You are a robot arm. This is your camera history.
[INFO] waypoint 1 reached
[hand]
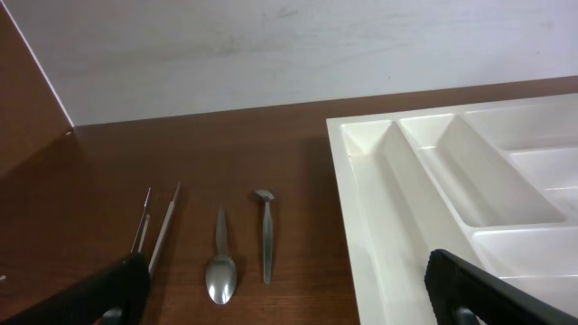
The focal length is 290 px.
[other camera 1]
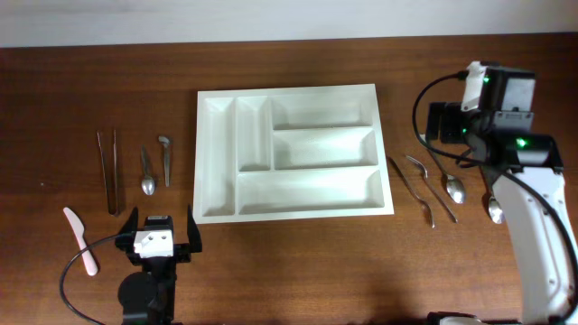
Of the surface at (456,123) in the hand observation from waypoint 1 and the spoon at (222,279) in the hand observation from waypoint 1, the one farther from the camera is the surface at (456,123) in the hand observation from waypoint 1.
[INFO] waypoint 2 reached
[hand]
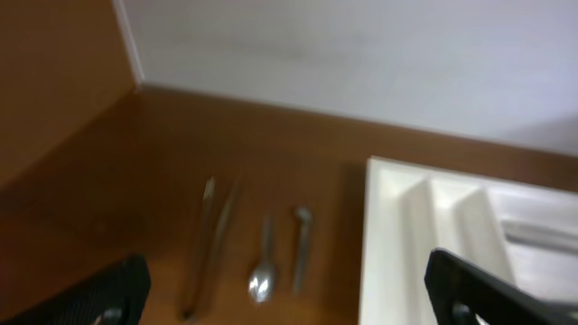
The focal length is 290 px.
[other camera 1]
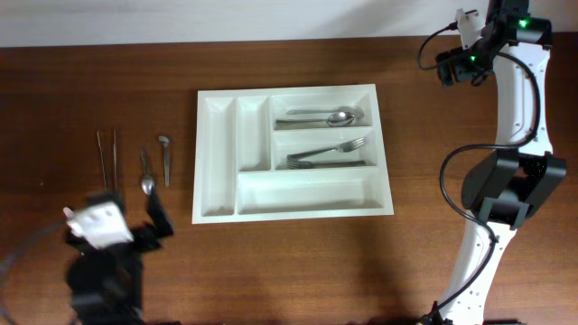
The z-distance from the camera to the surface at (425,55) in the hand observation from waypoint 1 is 0.55m.
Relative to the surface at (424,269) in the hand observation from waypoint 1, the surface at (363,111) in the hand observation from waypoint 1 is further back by 0.28m.
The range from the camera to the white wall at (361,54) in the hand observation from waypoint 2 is 0.57m.
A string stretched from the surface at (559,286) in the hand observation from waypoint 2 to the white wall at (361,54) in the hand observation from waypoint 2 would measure 0.47m.
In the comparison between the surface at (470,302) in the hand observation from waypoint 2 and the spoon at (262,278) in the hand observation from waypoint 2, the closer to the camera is the surface at (470,302) in the hand observation from waypoint 2.
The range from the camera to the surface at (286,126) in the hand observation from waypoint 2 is 0.62m.
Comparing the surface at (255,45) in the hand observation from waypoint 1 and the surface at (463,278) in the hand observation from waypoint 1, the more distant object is the surface at (255,45) in the hand observation from waypoint 1.
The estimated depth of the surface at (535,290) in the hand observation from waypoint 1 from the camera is 0.23m.
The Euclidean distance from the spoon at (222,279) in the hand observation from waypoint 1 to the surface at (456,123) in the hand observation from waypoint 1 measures 0.35m.
